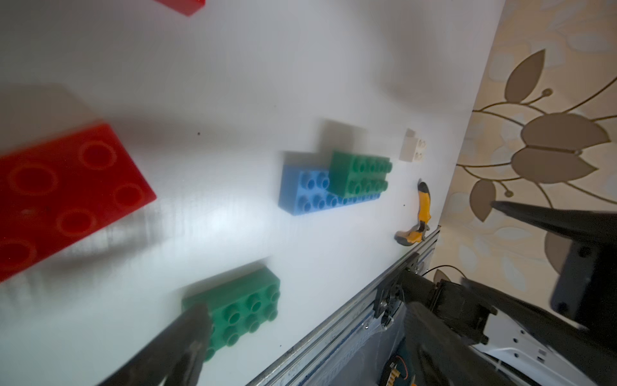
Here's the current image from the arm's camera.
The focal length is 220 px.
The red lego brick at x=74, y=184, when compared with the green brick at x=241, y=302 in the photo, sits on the left.
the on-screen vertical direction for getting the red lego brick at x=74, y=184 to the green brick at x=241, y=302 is down
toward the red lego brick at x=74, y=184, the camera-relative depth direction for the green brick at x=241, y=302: closer
